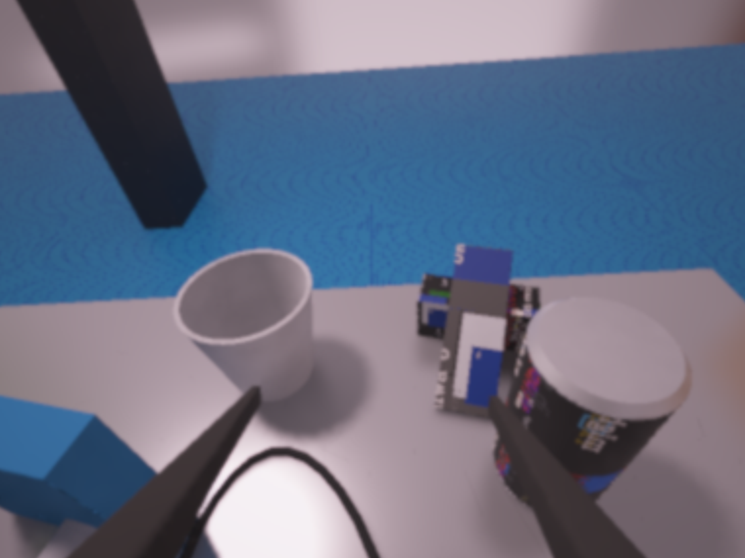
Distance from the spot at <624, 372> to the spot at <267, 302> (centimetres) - 25.0 cm
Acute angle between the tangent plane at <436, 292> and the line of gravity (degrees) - 89°
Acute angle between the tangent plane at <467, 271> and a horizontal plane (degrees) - 34°
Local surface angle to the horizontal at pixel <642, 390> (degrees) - 0°
